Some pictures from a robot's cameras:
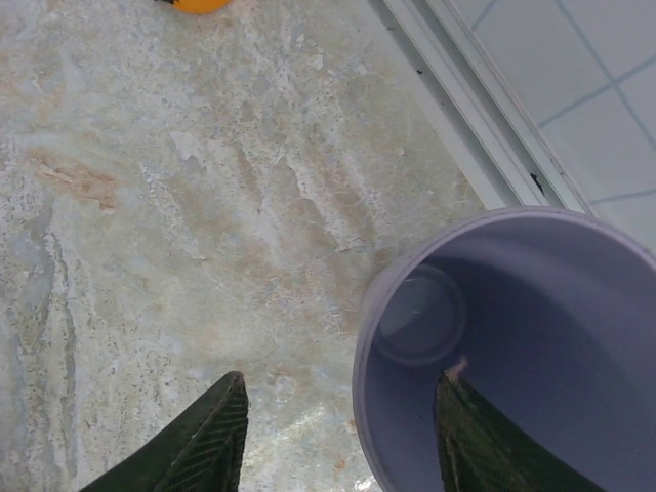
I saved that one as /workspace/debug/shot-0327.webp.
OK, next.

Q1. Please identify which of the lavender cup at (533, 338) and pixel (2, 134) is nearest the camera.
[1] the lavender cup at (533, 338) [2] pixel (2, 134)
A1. 1

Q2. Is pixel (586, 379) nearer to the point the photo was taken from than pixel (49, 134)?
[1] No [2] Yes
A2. 2

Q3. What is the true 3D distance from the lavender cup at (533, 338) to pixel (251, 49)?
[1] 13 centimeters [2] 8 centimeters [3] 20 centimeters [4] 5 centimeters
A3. 3

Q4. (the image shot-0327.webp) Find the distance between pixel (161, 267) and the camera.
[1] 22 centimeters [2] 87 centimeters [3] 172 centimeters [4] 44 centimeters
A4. 1

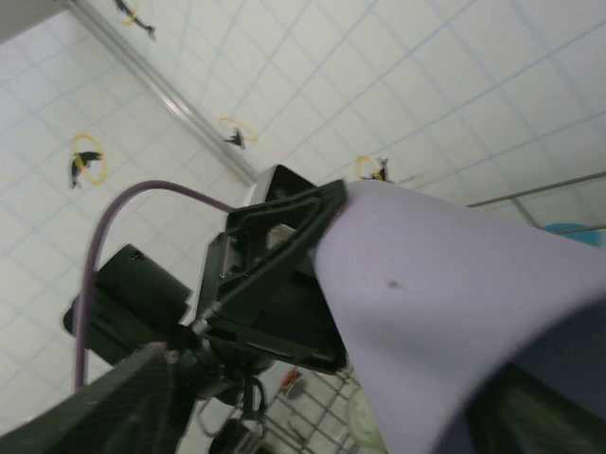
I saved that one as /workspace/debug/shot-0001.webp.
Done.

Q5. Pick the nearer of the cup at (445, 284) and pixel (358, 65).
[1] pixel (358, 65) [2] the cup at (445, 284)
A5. 2

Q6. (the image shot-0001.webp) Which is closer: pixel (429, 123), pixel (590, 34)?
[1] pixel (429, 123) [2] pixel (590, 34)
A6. 2

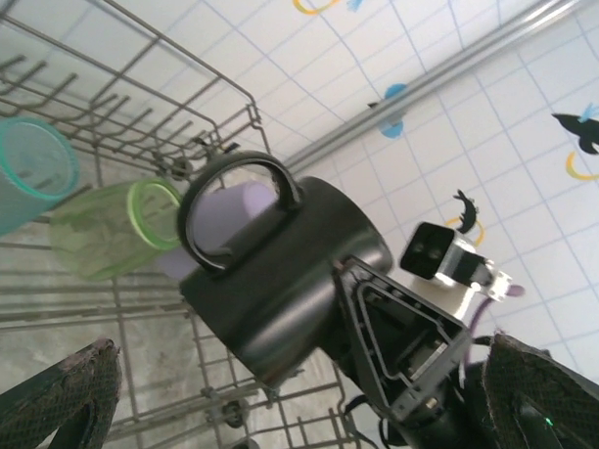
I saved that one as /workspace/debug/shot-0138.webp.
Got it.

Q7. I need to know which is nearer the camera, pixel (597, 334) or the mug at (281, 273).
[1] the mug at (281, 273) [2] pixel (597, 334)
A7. 1

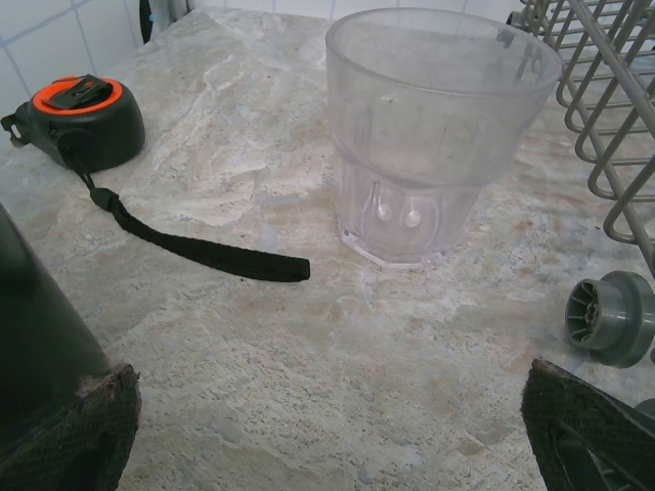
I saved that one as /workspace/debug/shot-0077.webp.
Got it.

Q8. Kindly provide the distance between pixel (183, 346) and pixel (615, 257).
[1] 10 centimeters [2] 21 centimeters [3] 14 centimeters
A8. 2

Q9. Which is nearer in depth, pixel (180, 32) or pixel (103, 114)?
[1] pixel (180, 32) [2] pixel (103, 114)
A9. 2

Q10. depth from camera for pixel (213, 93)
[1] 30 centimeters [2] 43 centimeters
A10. 1

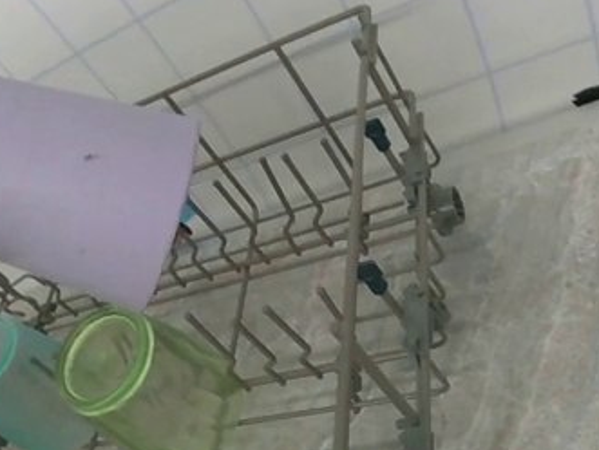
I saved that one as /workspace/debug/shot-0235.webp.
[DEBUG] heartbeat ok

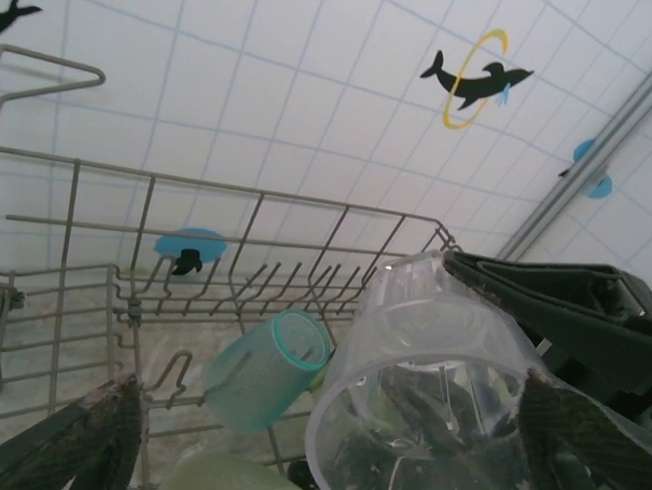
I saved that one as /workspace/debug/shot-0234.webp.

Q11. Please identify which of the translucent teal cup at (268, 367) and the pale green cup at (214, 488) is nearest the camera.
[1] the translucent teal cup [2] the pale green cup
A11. 2

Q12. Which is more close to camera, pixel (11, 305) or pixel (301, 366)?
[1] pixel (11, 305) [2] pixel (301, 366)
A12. 2

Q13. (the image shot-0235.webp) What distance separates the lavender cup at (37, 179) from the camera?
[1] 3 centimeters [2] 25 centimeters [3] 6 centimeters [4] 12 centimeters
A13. 2

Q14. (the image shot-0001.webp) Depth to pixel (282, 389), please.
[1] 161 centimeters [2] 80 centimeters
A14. 2

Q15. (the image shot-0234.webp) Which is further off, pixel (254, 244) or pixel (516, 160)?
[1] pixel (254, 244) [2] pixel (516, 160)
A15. 2

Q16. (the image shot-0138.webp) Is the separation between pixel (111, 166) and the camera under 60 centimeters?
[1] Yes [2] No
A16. 1

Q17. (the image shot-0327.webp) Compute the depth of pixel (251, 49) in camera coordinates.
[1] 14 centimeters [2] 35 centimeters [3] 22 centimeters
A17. 3

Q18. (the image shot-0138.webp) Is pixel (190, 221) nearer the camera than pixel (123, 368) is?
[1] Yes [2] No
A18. 1

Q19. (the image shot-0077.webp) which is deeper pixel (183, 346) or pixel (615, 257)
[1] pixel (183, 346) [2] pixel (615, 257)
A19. 2

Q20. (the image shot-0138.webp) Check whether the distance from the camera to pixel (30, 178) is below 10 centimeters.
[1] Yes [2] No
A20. 2

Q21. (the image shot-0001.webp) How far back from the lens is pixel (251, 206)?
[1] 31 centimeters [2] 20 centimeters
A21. 2

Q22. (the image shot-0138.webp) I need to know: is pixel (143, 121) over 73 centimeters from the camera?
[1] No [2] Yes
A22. 1

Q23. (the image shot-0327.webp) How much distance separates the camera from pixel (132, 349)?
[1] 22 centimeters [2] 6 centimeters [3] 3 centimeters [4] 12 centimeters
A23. 1

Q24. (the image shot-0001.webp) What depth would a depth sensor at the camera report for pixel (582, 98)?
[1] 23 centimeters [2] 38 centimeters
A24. 2

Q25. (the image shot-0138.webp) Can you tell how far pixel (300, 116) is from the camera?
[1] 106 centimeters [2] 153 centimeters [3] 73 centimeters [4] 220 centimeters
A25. 3

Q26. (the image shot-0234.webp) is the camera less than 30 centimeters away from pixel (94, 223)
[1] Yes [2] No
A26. 2

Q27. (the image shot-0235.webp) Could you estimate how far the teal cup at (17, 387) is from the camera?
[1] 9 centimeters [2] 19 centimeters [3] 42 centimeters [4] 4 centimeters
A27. 3

